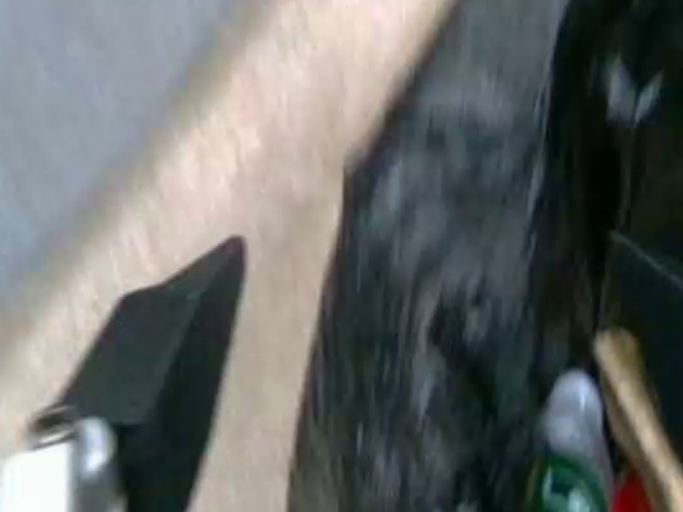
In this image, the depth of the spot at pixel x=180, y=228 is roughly 17.6 inches.
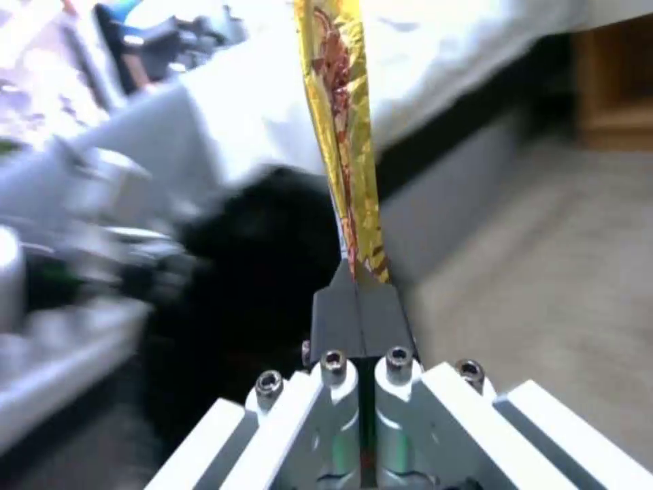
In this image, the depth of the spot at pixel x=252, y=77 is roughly 23.4 inches.
